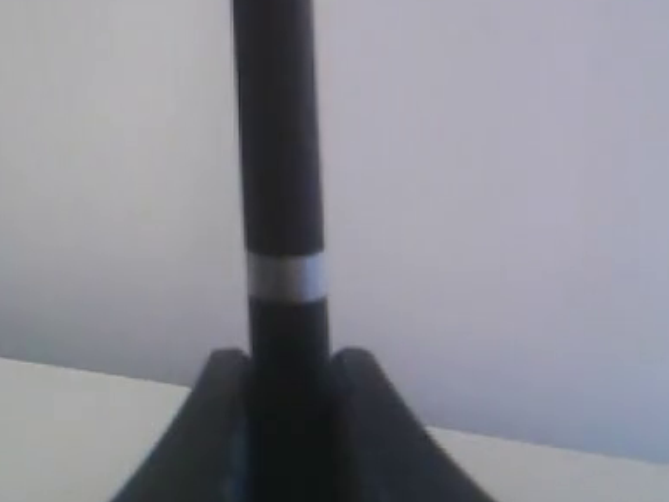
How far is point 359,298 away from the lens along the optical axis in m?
0.711

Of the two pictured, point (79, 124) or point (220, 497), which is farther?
point (79, 124)

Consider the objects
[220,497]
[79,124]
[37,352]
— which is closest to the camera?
[220,497]

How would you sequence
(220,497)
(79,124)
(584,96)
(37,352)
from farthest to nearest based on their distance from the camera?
1. (37,352)
2. (79,124)
3. (584,96)
4. (220,497)

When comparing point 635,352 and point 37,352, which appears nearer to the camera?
point 635,352

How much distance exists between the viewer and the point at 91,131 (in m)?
0.682

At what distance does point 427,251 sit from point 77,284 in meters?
0.317

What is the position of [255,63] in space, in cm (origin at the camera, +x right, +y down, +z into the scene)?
(-0.8, -2.0, 9.0)

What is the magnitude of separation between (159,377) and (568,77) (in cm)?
45.0

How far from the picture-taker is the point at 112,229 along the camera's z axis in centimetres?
72.7

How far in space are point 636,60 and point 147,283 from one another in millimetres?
430

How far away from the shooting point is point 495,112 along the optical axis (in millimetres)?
608

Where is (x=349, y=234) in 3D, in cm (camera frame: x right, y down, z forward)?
(1.2, -1.3, 68.5)

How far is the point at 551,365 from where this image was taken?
0.693 metres

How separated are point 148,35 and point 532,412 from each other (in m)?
0.424

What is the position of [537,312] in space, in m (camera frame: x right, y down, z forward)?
(0.154, 0.046, 0.677)

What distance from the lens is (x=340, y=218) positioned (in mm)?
680

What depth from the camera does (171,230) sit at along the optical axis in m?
0.716

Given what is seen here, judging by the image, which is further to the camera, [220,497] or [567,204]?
[567,204]

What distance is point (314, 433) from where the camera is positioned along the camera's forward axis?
9.9 cm

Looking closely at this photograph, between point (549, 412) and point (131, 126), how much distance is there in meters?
0.404

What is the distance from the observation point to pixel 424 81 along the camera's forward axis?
1.993 ft

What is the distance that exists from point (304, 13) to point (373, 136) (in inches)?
21.81
